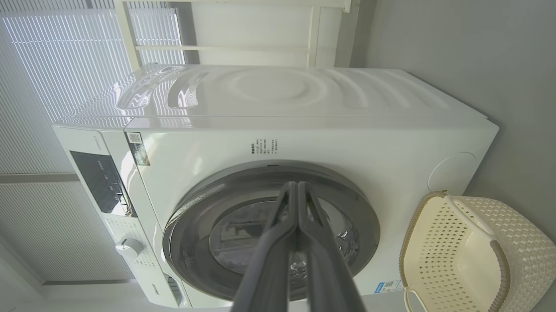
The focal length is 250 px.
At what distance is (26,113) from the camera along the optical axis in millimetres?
1526

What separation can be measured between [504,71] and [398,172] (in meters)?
0.299

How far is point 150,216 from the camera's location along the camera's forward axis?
540 millimetres

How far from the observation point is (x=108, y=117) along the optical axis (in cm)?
47.3

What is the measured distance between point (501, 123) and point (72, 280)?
10.510 feet

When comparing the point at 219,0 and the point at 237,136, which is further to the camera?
the point at 219,0

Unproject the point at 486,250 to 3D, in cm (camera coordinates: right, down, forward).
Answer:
(46.7, 21.2, 50.5)

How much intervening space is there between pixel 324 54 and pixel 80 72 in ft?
4.507

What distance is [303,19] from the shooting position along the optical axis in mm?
1238

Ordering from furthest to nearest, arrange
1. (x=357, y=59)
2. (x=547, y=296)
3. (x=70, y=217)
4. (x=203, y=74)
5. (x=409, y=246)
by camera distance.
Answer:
1. (x=70, y=217)
2. (x=357, y=59)
3. (x=203, y=74)
4. (x=409, y=246)
5. (x=547, y=296)

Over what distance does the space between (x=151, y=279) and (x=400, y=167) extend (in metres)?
0.711

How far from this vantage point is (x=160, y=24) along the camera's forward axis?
4.281 feet

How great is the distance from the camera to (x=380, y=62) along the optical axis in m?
1.018

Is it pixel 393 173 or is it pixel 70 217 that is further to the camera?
pixel 70 217

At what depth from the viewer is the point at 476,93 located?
0.548m

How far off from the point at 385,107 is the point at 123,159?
0.544 m

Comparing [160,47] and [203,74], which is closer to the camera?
[203,74]

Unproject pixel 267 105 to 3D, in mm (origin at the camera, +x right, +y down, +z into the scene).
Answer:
(-24, -108, 533)

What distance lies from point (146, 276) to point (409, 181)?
72.2cm

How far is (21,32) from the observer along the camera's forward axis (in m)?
1.327

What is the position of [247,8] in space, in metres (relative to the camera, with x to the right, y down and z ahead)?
(-0.150, -0.712, 1.225)

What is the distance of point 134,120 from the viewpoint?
46.0 cm

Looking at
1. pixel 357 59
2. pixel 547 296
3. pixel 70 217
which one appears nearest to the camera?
pixel 547 296
